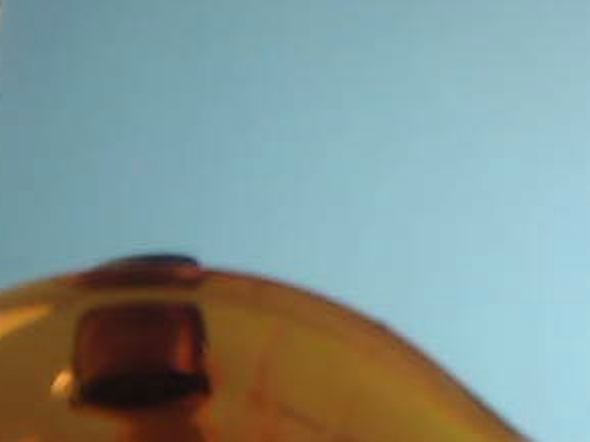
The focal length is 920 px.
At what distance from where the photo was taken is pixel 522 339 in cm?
62.6

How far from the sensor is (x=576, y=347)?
624 mm

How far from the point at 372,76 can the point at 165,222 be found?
7.09 inches

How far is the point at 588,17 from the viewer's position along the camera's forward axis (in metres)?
0.664

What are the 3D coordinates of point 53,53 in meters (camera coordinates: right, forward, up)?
(-0.177, 0.677, 0.122)

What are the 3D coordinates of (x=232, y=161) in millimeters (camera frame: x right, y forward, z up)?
(-45, 655, 42)

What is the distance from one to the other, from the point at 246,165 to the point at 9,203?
0.171 m

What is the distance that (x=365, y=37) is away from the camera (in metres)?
0.668

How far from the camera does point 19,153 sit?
661 mm

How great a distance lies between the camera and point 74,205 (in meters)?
0.651

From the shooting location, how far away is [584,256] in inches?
24.96

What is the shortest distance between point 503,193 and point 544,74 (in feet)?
0.297

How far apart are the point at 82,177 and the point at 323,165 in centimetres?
17.2

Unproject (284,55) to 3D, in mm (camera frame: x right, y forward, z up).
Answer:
(-7, 669, 119)

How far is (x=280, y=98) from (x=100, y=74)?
133 millimetres

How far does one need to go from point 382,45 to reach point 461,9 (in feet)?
0.204

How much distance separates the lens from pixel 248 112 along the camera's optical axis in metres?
0.662

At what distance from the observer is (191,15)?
2.227 feet
